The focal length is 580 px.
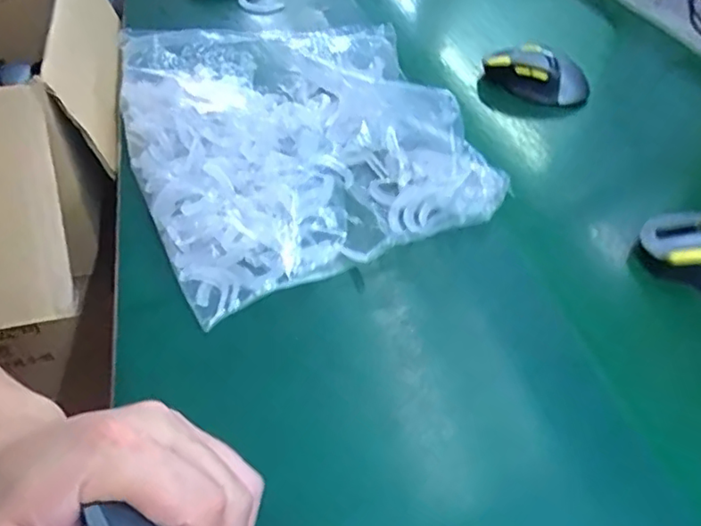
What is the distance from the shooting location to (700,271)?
43.0 centimetres

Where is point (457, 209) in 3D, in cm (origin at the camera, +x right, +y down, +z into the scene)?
(8.6, -4.3, 46.9)

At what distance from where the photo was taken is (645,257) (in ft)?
1.459

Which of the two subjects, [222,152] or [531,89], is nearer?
[222,152]

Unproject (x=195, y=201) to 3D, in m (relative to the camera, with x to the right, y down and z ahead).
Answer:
(-0.120, -0.048, 0.453)

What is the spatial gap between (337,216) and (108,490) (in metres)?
0.292

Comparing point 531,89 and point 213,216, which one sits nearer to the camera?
point 213,216

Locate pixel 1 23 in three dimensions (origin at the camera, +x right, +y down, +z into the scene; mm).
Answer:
(-436, -299, 726)

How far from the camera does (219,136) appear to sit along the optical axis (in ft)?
1.657

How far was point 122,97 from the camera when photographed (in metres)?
0.553

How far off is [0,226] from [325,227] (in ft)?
0.799

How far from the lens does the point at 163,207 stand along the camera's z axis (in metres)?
0.466

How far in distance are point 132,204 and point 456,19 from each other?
37.58 inches

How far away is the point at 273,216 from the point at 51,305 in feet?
0.587

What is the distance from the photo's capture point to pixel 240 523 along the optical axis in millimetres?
235

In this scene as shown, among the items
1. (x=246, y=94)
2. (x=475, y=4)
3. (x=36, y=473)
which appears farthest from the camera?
(x=475, y=4)

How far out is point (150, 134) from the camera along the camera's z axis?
51.7 centimetres

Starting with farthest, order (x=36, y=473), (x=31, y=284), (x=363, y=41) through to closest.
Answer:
(x=363, y=41) → (x=31, y=284) → (x=36, y=473)

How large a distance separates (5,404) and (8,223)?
212 mm

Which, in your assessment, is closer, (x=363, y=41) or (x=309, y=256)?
(x=309, y=256)

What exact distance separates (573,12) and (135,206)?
718 millimetres

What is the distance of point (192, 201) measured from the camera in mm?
464

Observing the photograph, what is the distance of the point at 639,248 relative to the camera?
17.63 inches
